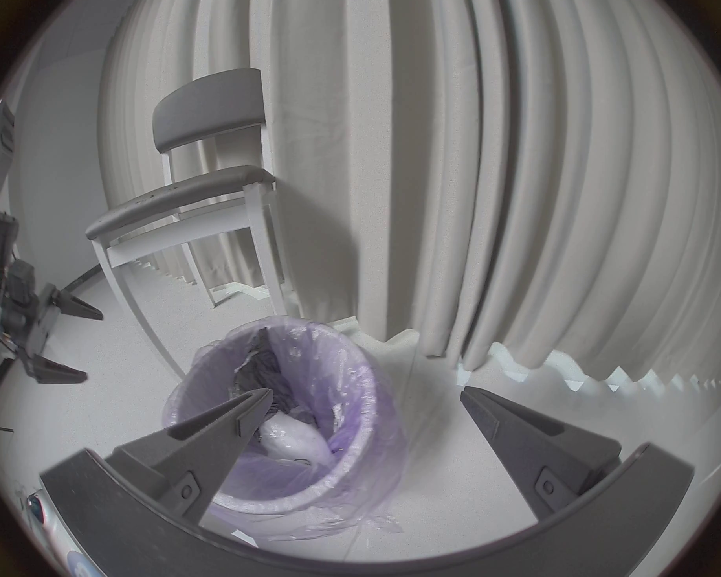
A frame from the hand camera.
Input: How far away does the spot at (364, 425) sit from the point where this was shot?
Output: roughly 6.1 in
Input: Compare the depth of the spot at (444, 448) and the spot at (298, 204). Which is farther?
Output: the spot at (298, 204)
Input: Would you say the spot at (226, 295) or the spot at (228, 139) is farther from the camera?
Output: the spot at (226, 295)
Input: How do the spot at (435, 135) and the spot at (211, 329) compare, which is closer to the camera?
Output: the spot at (435, 135)
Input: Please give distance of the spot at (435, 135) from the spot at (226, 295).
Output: roughly 36.0 in
